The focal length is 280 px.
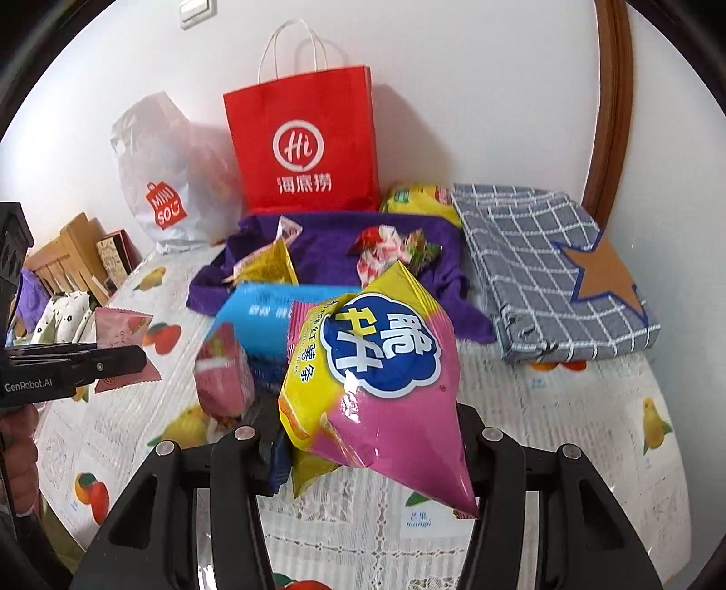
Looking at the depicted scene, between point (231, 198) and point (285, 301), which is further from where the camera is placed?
point (231, 198)

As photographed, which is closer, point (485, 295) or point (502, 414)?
point (502, 414)

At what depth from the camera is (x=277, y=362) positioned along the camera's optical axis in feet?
0.690

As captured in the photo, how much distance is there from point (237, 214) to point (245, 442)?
49.5cm

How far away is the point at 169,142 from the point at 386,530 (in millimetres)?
568

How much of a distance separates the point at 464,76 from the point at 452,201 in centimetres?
24.6

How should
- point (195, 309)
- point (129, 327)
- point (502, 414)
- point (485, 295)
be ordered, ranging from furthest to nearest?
point (195, 309) > point (485, 295) > point (502, 414) > point (129, 327)

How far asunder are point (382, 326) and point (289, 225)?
0.362 m

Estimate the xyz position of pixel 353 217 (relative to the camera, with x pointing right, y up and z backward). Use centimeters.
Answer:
(-2.4, 14.6, -42.9)

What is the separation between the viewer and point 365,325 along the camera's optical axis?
0.081 meters

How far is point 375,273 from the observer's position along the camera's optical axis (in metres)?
0.331

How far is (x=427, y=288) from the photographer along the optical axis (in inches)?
12.79

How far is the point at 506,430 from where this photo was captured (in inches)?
7.95

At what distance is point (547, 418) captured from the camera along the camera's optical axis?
0.202 meters

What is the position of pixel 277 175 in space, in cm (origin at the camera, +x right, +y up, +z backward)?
(-14.9, 21.8, -40.2)

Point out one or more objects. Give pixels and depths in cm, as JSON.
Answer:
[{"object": "folded checked cloth", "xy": [545, 268], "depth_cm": 32.2}, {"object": "darker pink bag", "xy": [225, 377], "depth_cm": 18.4}, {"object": "yellow-and-pink chip bag", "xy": [372, 363], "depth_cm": 7.2}]

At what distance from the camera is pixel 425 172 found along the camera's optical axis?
0.478 metres

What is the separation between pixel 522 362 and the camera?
247 mm
